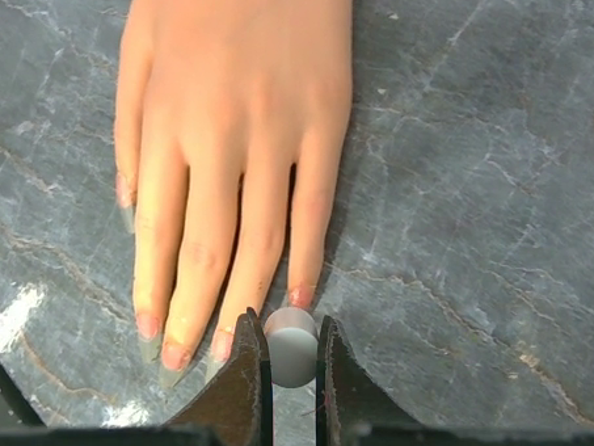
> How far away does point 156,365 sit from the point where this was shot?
Looking through the camera, point 156,365 is about 0.203 m away.
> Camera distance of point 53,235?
The range from the camera to point 53,235 is 0.224 m.
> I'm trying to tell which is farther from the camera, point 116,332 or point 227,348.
Of point 116,332 and point 227,348, the one farther from the camera is point 116,332.
